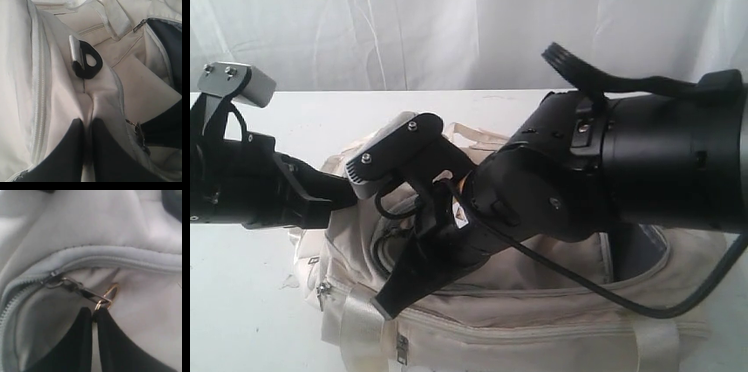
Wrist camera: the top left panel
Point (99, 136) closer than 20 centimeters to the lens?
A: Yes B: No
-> A
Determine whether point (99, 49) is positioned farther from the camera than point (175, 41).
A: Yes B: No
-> A
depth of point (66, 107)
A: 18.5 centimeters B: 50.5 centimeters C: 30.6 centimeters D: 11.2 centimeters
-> D
